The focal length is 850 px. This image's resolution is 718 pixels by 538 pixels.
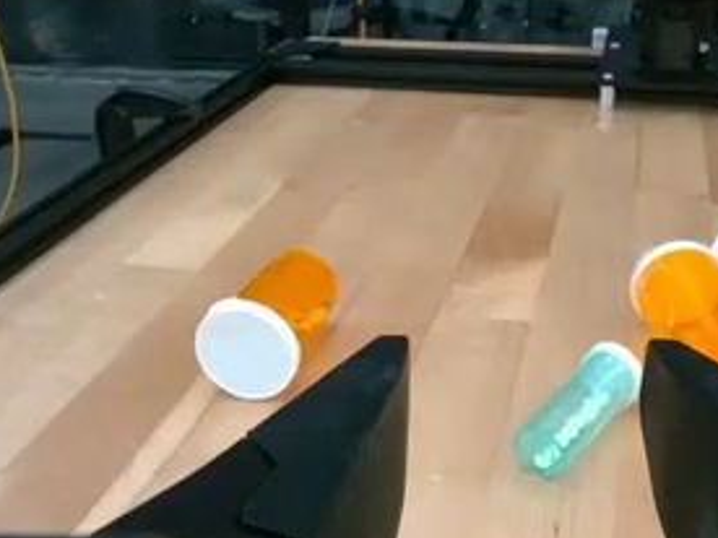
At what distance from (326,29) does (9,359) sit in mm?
2214

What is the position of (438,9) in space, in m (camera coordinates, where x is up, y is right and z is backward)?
(1.039, 0.321, -3.309)

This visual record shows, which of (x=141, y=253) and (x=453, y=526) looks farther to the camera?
(x=141, y=253)

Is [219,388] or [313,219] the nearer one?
[219,388]

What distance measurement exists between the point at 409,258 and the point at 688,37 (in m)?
0.351

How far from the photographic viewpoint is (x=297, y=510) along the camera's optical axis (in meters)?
0.065

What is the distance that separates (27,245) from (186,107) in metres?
0.207

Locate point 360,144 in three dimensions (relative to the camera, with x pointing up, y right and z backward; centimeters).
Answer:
(9.6, 0.3, -64.8)

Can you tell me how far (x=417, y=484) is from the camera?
0.322m

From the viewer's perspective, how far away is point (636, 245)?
0.478 meters

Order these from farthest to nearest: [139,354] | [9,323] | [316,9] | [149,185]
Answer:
[316,9] → [149,185] → [9,323] → [139,354]

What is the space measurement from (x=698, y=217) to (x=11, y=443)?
0.392m

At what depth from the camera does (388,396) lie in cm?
8.8

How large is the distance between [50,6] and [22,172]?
1.061 metres

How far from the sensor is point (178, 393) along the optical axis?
1.264ft

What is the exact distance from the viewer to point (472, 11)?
315.1 cm

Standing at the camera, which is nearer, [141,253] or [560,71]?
[141,253]

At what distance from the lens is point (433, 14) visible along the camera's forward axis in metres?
3.314

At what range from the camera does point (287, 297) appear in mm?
386

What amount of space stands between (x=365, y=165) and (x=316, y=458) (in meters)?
0.549

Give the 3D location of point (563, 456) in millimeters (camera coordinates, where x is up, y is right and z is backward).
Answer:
(-71, 77, -314)

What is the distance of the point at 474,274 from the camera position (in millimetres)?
460

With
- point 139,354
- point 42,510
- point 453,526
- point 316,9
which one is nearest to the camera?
point 453,526
